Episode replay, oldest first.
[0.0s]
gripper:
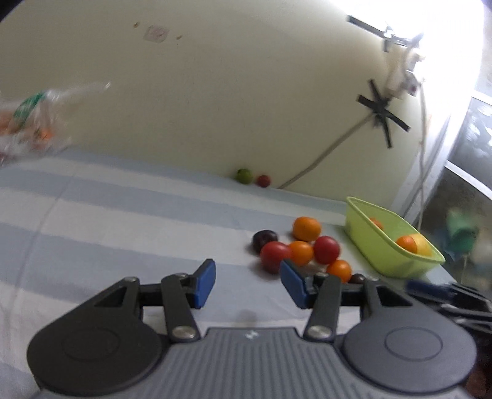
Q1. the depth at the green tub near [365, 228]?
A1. 0.312 metres

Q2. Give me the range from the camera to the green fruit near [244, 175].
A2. 0.435 metres

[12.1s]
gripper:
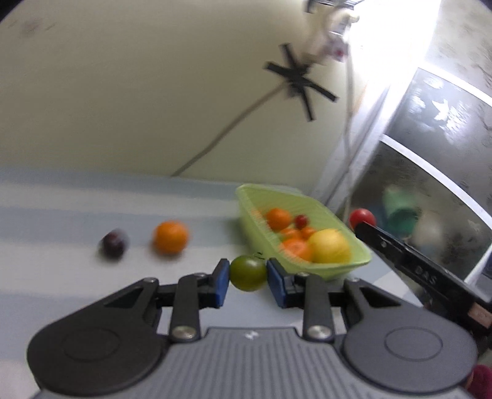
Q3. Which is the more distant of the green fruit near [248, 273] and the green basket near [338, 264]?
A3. The green basket

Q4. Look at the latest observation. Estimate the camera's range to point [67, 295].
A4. 0.139 metres

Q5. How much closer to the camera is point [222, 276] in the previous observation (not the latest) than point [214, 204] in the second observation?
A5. 0.186 metres

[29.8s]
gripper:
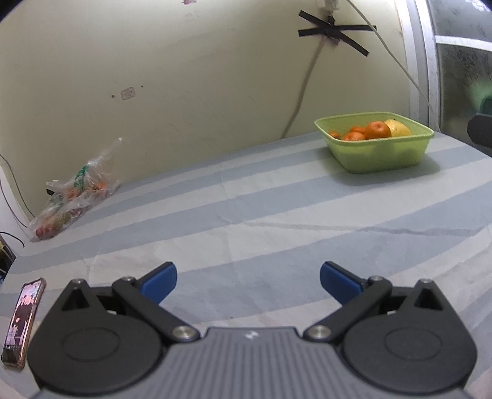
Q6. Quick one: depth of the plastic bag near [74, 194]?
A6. 0.455 metres

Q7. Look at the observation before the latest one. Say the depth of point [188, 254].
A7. 0.255 metres

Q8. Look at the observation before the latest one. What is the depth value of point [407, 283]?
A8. 0.526 metres

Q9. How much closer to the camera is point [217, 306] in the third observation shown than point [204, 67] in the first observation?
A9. 0.140 metres

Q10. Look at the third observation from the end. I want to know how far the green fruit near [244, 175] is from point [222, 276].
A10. 0.272 metres

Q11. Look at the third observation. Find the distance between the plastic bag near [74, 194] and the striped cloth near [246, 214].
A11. 0.480 metres

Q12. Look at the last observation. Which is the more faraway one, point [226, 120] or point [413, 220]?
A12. Point [226, 120]

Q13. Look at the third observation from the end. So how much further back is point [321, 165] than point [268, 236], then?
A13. 0.267 metres

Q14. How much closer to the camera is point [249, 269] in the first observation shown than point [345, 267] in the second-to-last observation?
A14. 0.048 metres

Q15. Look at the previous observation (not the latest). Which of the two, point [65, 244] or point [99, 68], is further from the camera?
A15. Point [99, 68]

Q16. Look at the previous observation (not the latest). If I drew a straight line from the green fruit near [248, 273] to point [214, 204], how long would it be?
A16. 0.264 metres

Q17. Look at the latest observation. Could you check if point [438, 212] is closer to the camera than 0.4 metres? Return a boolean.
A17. True

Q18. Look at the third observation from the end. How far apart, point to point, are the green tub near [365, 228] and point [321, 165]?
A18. 0.233 metres

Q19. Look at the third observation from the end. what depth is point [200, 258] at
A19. 0.206 metres

